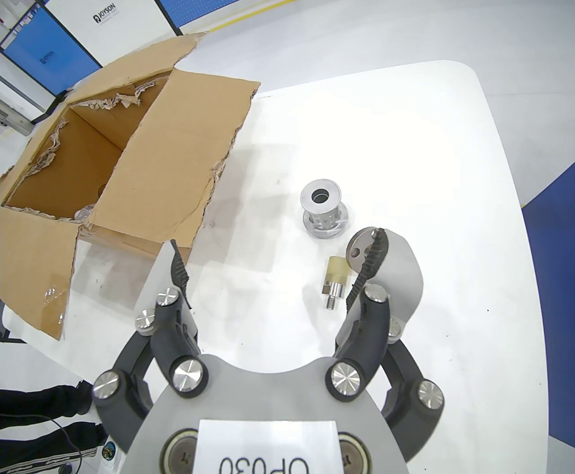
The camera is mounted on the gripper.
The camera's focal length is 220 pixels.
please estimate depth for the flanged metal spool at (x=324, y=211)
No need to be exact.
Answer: 236 mm
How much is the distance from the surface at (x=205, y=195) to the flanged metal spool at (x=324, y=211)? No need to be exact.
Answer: 125 mm
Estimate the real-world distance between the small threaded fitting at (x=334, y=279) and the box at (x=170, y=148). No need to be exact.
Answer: 239 mm
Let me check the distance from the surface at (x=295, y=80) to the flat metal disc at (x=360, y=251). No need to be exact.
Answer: 1589 mm
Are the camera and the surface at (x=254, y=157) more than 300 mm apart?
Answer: Yes
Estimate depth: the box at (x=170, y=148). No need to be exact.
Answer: 244 mm
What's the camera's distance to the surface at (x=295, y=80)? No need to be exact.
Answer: 1426 mm
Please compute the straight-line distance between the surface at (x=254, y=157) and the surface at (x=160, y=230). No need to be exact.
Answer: 235 mm
